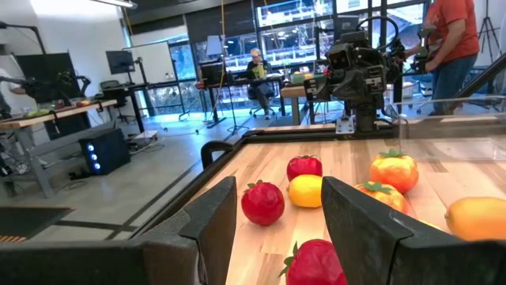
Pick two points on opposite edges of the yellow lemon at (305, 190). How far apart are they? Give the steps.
Actual span ≈ 5.3 cm
Endpoints: (305, 175), (305, 207)
Span in the image = 207 - 175 = 32 px
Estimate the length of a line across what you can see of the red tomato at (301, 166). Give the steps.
Actual span ≈ 7.0 cm
Endpoints: (287, 169), (321, 164)
Span in the image = √((321 - 287)² + (169 - 164)²) = 34 px
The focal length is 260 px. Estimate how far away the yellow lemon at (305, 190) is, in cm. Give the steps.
Depth = focal length · actual span / span in the image = 260 · 5.3 / 32 = 43.1 cm
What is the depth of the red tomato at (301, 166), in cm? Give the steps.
Depth = focal length · actual span / span in the image = 260 · 7.0 / 34 = 53.5 cm
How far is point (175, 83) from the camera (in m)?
5.067
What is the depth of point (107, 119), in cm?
383.6
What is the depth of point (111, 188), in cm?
287.0
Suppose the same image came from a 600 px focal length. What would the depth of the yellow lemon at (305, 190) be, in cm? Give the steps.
Depth = focal length · actual span / span in the image = 600 · 5.3 / 32 = 99.4 cm
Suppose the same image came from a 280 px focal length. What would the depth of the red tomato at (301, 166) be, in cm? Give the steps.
Depth = focal length · actual span / span in the image = 280 · 7.0 / 34 = 57.6 cm
